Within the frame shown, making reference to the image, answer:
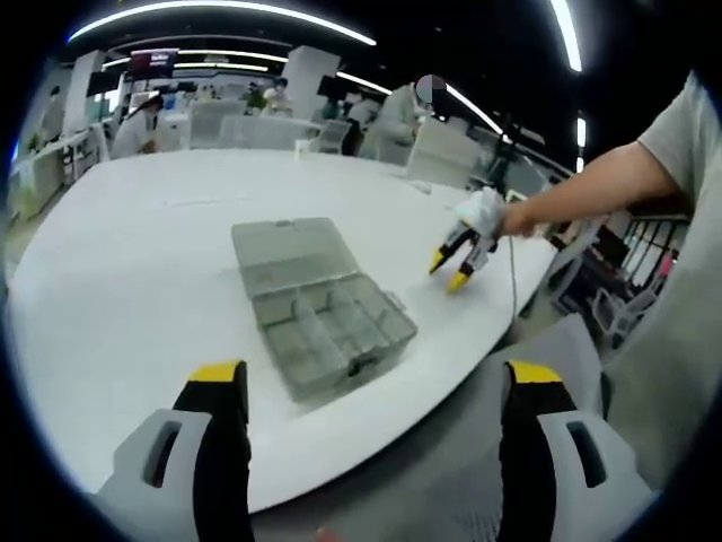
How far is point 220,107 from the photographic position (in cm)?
118.5

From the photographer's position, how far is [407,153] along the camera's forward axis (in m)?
1.590

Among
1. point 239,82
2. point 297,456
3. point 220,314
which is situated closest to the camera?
point 297,456

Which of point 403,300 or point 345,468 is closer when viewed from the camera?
point 345,468

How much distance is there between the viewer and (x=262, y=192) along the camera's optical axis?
1.900 ft

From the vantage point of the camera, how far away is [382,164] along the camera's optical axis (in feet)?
4.832

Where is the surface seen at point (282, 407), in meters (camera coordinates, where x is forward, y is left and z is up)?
(0.196, 0.089, -0.144)

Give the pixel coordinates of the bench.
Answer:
[113, 271]

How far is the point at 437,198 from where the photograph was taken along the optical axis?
3.620ft

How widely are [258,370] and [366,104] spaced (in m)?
4.421

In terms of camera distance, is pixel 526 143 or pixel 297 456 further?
pixel 526 143

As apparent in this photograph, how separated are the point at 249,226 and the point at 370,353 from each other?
9.25 inches

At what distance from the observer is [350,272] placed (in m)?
0.348

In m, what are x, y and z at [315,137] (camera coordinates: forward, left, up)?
(2.620, 0.693, 1.549)

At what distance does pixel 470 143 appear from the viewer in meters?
1.396

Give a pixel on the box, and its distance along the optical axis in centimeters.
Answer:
(322, 305), 31.7 centimeters

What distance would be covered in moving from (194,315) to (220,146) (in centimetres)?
103.3

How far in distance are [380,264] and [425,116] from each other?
3.204 ft

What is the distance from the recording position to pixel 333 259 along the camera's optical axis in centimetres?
35.3
